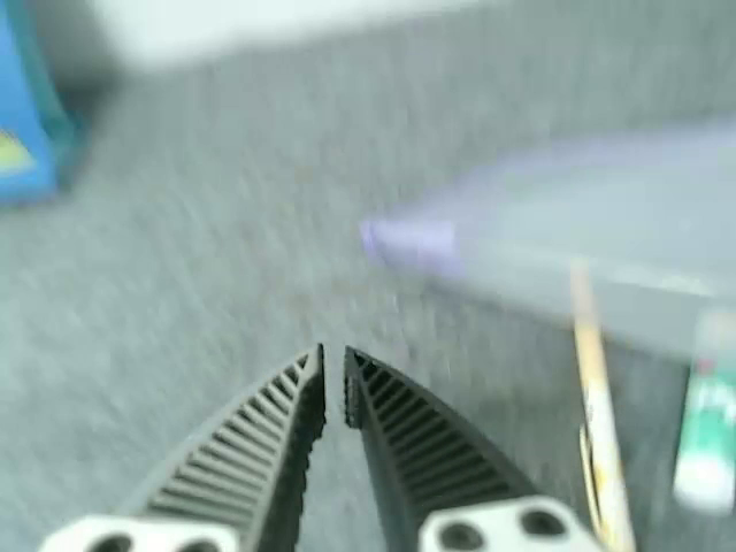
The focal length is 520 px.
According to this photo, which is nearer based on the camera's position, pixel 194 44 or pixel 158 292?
pixel 158 292

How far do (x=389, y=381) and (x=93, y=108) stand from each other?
42.6cm

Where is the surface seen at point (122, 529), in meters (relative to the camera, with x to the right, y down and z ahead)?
(-0.033, 0.035, 0.071)

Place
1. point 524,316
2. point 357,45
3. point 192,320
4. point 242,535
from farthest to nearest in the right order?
point 357,45, point 192,320, point 524,316, point 242,535

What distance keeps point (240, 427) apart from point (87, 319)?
25.6cm

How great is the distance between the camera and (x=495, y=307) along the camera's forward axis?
0.272 metres

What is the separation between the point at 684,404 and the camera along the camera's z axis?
0.759 feet

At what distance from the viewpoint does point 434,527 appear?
7.3cm

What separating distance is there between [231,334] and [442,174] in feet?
0.536

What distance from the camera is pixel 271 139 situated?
379 mm

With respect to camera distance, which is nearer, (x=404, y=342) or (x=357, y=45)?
(x=404, y=342)

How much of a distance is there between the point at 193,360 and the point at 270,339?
1.70 inches

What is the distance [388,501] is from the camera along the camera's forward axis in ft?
0.300

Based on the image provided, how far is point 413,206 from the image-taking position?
322mm

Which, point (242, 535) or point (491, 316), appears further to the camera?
point (491, 316)

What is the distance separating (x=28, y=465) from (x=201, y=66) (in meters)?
0.332

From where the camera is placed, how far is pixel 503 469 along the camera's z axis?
8.8cm

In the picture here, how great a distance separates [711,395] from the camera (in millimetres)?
219

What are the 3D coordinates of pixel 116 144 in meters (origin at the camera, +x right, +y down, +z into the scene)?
(-0.193, -0.102, 0.404)

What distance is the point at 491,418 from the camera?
0.241m

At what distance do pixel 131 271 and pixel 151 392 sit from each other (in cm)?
8.8

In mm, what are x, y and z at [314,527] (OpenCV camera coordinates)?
(-22, 109, 226)

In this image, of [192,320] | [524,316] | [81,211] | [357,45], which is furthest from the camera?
[357,45]
